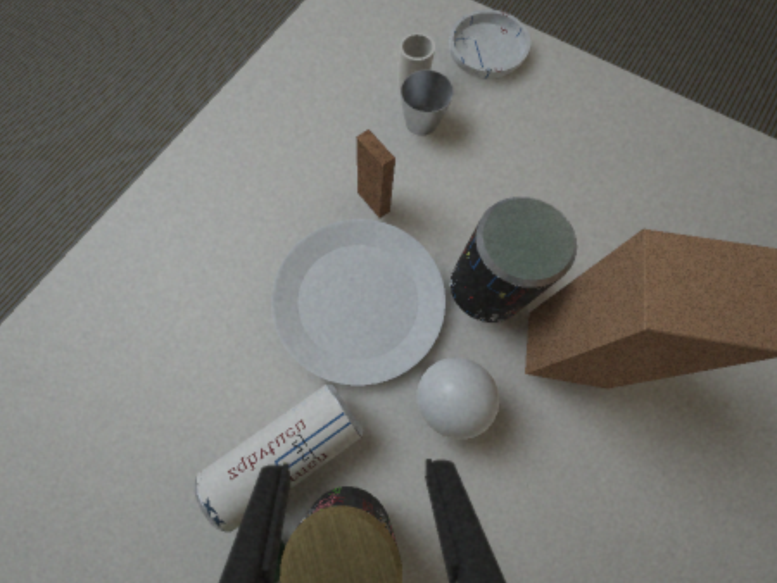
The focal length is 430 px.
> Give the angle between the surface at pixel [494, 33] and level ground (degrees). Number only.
2
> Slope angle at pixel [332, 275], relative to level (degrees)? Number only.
0
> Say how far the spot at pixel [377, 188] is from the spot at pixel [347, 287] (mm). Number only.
98
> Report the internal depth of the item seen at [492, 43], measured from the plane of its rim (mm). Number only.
12
